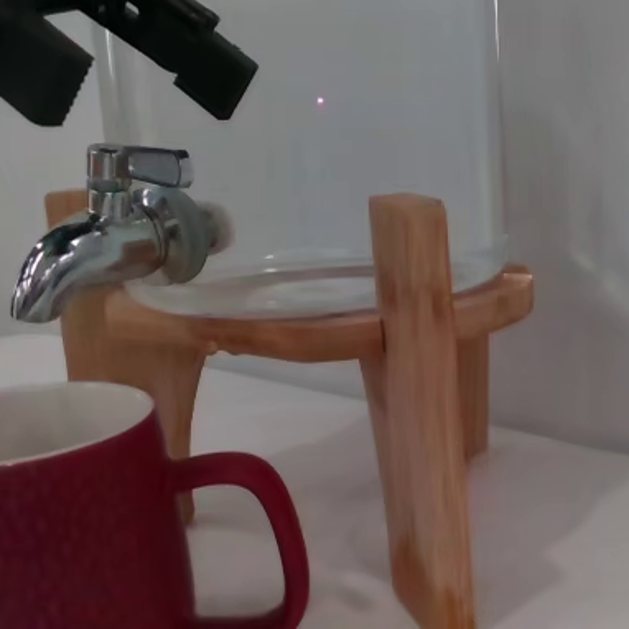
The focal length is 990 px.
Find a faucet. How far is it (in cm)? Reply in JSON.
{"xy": [107, 232], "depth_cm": 32.3}
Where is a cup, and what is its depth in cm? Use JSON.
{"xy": [68, 514], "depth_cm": 26.4}
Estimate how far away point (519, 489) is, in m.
0.46
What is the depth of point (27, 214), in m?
0.82
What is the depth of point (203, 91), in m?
0.32
